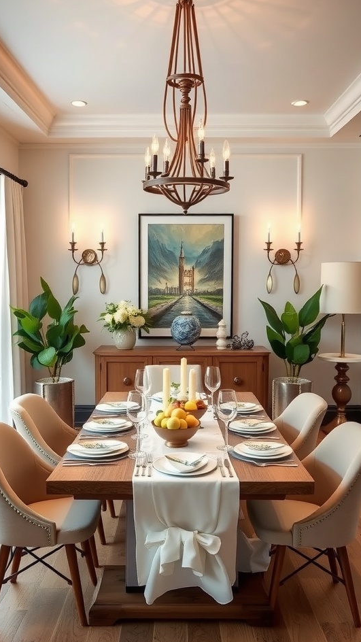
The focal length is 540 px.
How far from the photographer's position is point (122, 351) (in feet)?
15.6

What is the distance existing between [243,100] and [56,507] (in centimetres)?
339

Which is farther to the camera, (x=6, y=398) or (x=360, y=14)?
(x=6, y=398)

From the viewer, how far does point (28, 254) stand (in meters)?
5.21

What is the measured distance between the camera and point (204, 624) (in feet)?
7.37

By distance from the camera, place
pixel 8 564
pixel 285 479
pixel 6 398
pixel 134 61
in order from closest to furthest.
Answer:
1. pixel 285 479
2. pixel 8 564
3. pixel 134 61
4. pixel 6 398

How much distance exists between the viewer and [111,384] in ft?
15.6

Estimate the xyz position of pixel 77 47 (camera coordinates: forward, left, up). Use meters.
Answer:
(3.36, 0.63, 1.68)

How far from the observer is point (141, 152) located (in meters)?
5.14

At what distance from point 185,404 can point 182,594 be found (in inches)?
32.0

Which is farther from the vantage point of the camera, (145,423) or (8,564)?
(145,423)

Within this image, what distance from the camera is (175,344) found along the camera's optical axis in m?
5.20

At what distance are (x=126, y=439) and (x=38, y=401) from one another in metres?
0.72

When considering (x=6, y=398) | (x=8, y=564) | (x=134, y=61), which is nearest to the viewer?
(x=8, y=564)

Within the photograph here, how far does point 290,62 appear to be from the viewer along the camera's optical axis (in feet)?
11.8

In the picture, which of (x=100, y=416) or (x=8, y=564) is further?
(x=100, y=416)

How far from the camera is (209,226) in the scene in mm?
5146

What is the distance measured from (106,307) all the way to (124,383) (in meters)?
0.80

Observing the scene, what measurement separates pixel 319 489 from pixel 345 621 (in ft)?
1.80

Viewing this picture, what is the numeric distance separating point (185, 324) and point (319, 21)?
2574 millimetres

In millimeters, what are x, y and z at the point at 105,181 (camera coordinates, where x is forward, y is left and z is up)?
(5164, 714, 1315)

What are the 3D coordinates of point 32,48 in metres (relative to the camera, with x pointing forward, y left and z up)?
(3.38, 0.91, 1.68)

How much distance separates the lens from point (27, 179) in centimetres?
517
